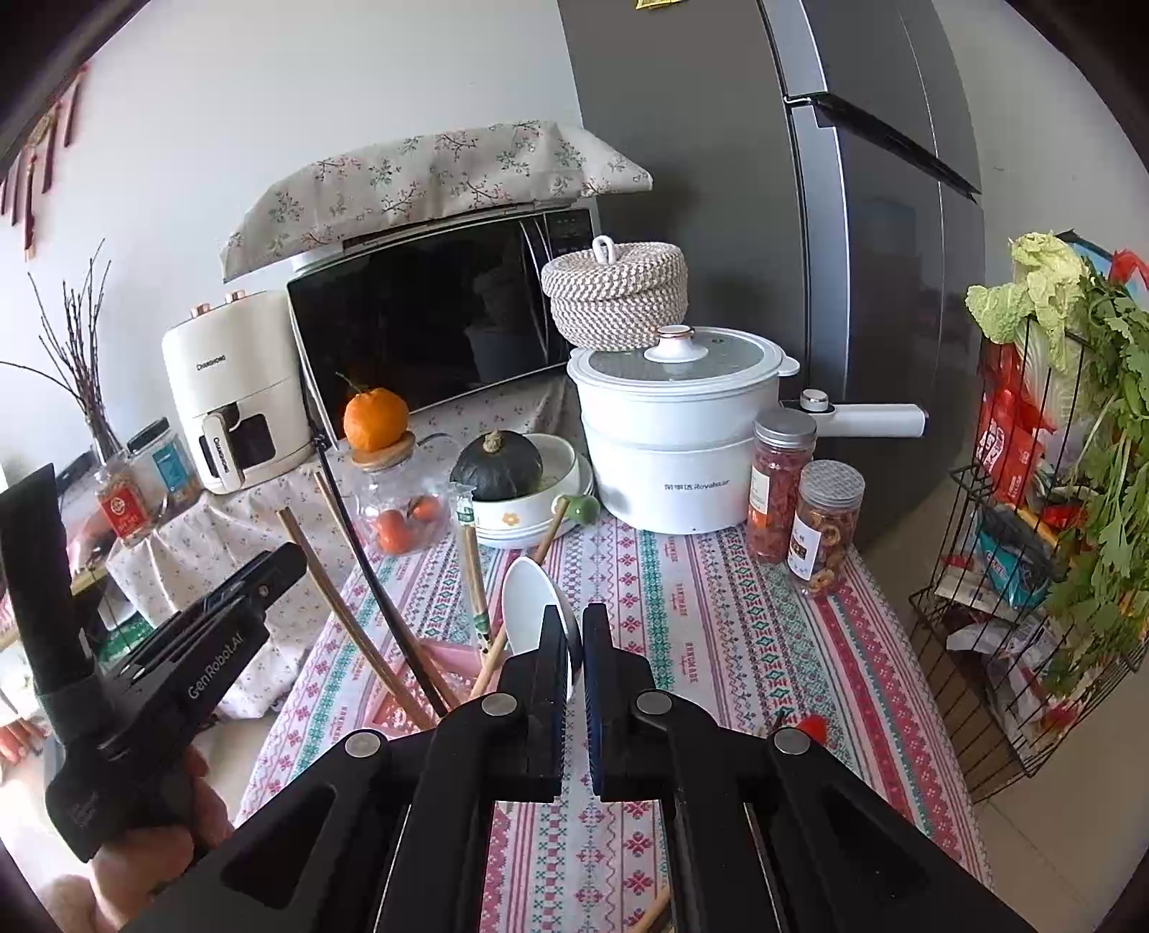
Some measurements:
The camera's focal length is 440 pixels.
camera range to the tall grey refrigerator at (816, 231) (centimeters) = 42.8
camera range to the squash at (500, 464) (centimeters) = 47.1
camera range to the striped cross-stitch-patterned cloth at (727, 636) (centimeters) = 36.0
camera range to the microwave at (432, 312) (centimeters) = 54.5
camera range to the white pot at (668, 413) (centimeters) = 37.9
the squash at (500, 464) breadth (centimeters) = 9.9
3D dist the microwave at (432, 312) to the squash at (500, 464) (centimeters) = 26.0
